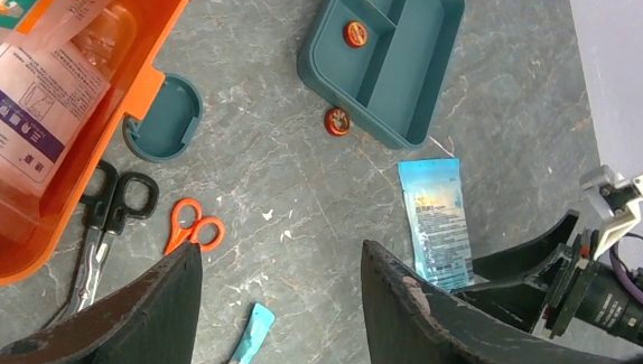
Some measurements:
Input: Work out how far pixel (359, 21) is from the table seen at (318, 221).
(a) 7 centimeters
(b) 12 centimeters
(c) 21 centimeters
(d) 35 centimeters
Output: (c)
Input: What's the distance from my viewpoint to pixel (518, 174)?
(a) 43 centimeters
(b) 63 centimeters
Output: (b)
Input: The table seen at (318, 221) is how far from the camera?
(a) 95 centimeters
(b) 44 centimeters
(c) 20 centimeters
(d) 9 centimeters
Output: (b)
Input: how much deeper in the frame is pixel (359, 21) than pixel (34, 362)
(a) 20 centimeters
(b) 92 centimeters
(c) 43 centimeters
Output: (c)
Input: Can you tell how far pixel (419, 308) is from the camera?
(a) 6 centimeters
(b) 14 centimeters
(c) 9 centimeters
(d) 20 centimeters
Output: (c)
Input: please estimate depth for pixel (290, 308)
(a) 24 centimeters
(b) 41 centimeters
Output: (b)
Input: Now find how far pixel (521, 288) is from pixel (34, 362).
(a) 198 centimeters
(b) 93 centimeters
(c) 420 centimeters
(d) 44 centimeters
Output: (d)
